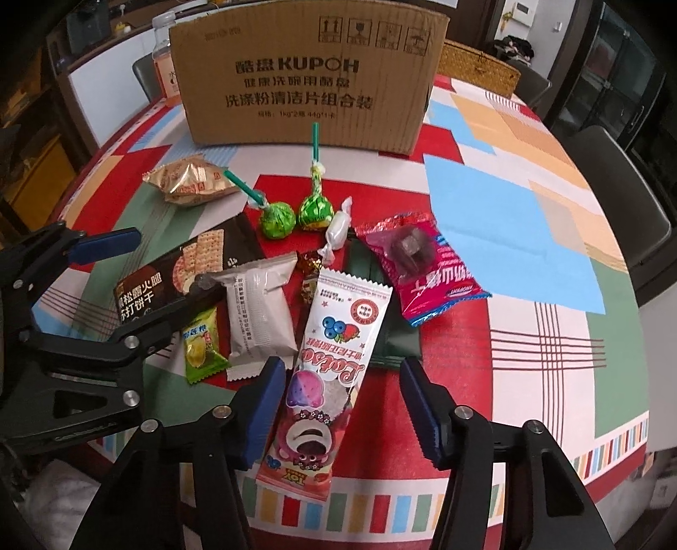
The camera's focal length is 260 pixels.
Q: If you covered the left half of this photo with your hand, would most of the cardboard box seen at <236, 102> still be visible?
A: No.
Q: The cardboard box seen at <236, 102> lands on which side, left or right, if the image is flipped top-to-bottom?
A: Left.
